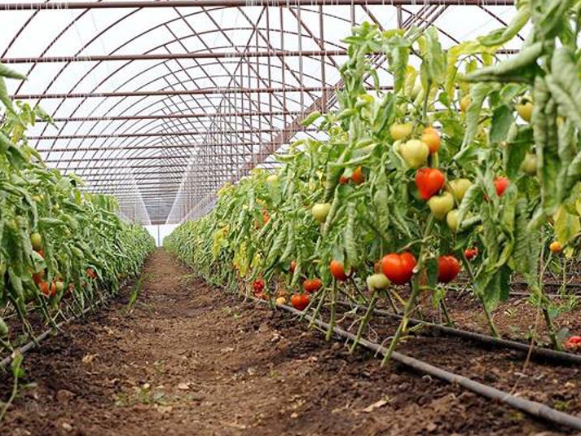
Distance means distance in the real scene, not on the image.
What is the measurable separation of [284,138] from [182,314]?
5.40 metres

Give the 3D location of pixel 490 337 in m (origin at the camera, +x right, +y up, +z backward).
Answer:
(0.95, -0.57, -3.38)

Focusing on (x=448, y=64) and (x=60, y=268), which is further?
(x=60, y=268)

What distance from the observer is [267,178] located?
5.42 meters

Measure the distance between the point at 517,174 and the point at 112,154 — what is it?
24.5 m

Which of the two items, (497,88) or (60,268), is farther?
(60,268)

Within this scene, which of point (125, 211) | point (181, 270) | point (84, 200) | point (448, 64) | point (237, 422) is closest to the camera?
point (448, 64)

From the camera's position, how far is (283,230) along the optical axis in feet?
13.4

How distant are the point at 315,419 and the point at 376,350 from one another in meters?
0.67

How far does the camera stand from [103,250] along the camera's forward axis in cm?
743

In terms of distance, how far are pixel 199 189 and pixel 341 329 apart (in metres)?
20.6

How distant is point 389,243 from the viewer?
3.02 meters

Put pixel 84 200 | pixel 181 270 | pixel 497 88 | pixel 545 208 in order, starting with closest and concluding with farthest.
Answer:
pixel 545 208
pixel 497 88
pixel 84 200
pixel 181 270

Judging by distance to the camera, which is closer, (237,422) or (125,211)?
(237,422)

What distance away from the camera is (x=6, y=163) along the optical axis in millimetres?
3168

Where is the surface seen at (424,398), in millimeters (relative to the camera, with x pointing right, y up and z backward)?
(488, -658, -2639)

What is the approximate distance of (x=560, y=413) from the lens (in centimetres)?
197

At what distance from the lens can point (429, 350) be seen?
3367 millimetres

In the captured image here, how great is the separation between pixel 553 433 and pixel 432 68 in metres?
1.28

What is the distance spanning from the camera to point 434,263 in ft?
9.94

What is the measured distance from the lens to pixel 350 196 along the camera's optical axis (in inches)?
116

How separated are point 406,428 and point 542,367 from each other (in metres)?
0.88

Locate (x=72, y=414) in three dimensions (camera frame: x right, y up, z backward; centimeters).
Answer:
(-89, -81, -308)
